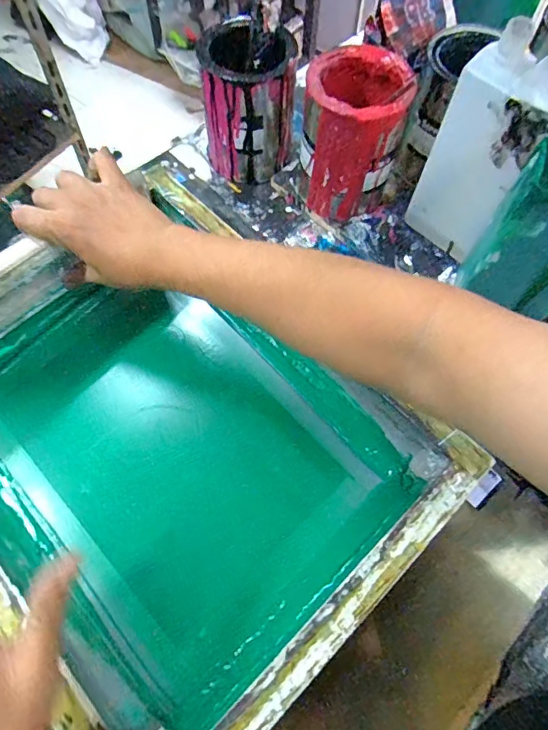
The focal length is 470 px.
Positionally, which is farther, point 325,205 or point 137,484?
point 325,205

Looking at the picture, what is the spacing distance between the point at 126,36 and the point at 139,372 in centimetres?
209.3

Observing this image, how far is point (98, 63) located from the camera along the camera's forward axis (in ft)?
6.709

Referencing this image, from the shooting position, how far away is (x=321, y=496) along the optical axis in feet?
1.488

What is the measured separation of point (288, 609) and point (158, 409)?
0.237 meters

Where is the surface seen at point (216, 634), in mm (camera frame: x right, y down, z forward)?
(-50, 233, 404)

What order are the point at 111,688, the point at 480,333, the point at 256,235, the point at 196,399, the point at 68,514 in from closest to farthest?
the point at 480,333 < the point at 111,688 < the point at 68,514 < the point at 196,399 < the point at 256,235

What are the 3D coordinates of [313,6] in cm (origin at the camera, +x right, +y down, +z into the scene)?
(14.2, -127.8, 166.5)

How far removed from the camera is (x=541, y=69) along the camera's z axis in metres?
0.375

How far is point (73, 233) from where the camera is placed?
38.7 cm

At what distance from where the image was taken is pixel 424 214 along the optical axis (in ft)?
1.770

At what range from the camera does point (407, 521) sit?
1.338ft

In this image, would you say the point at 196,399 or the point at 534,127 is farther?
the point at 196,399

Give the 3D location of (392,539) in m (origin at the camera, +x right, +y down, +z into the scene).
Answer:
(0.102, 0.150, 0.401)

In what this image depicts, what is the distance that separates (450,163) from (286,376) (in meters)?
0.274

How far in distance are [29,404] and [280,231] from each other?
350 millimetres

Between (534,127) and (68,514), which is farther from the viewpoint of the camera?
(68,514)

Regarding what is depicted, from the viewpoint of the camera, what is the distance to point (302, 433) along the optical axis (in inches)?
18.93

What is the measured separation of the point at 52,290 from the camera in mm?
470

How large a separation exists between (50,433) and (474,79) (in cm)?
51.3

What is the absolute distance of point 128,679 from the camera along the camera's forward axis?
0.386m

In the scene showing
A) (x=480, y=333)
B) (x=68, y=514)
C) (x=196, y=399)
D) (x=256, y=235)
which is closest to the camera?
(x=480, y=333)

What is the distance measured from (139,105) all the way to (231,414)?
7.032ft
